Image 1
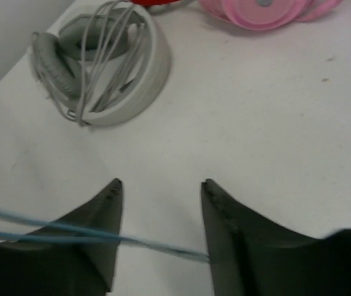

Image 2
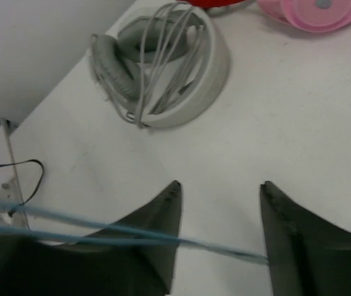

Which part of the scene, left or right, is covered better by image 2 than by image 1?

Left.

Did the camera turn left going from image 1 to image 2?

Yes.

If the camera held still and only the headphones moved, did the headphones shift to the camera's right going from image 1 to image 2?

Yes.

